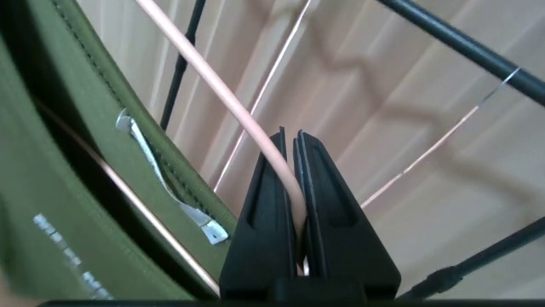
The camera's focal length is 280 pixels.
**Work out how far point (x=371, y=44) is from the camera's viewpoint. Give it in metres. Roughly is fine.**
0.56 metres

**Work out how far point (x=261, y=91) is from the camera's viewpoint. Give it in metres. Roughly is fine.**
0.73 metres

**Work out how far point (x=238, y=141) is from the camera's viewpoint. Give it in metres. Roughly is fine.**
0.83 metres

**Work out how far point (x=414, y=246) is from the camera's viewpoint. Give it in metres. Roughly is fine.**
0.74 metres

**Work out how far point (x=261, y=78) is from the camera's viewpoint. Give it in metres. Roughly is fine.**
0.71 metres

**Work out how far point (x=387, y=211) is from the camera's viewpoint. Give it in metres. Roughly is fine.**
0.73 metres

